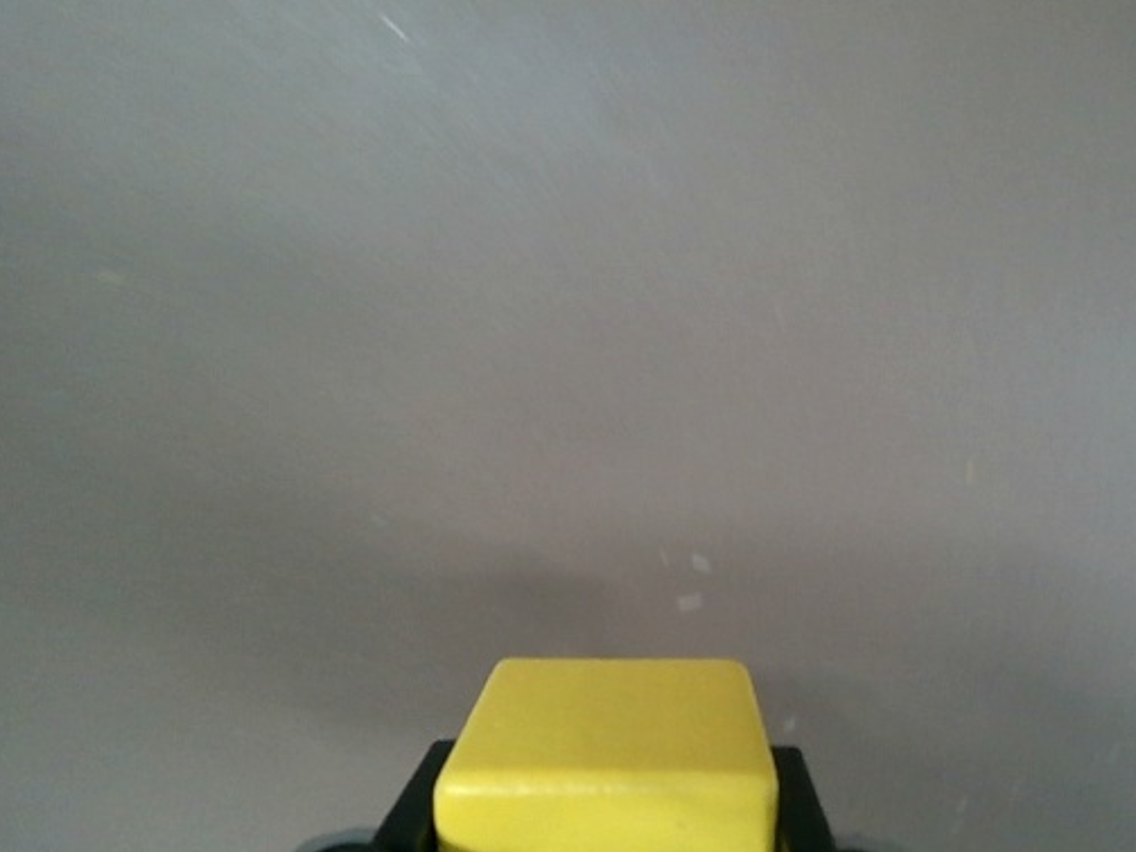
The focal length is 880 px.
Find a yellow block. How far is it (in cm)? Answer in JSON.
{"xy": [608, 787], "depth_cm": 13.0}
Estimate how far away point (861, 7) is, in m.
0.20
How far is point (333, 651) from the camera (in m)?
0.23
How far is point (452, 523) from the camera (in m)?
0.22
